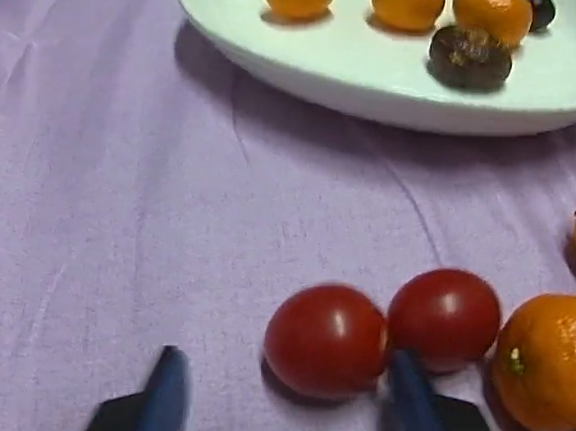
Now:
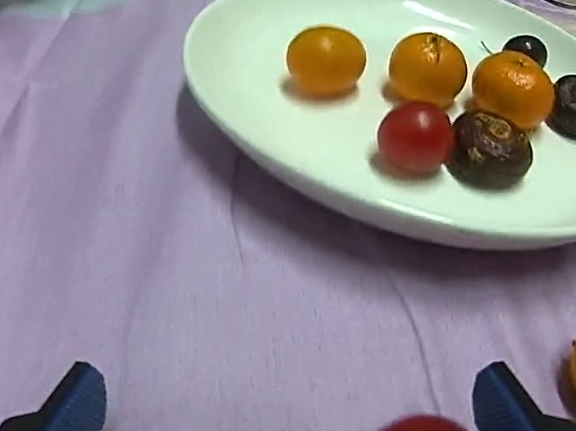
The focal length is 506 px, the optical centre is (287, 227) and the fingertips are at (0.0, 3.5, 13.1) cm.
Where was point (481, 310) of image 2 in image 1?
[478, 192]
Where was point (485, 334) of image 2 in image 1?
[485, 212]
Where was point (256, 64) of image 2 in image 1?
out of view
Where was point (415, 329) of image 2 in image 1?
[417, 209]
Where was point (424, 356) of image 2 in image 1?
[427, 231]
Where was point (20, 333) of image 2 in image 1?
[36, 246]
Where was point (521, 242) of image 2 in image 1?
[509, 124]
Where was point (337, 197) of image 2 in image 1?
[332, 88]
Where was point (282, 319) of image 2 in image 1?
[289, 206]
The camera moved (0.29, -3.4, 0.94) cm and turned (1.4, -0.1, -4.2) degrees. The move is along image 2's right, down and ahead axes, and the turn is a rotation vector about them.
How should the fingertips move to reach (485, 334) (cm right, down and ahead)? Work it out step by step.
Same point in image 1: (485, 212)
Lens distortion: too large to triangulate
Depth ≈ 16.8 cm
Right of the camera ≈ 7.1 cm
Down from the camera ≈ 3.8 cm
Offset = (right, down, depth) − fingertips = (7.1, 3.8, 16.8) − (0.0, 3.5, 13.1) = (7.1, 0.3, 3.7) cm
Would the fingertips close on that exact spot? no
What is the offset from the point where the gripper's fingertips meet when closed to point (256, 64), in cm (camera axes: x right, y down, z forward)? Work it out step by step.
Same point in image 1: out of view, so can't triangulate
Depth ≈ 26.0 cm
Right of the camera ≈ -1.7 cm
Down from the camera ≈ -8.7 cm
Offset = (right, down, depth) − fingertips = (-1.7, -8.7, 26.0) − (0.0, 3.5, 13.1) = (-1.7, -12.2, 12.9) cm
Would the fingertips close on that exact spot? no
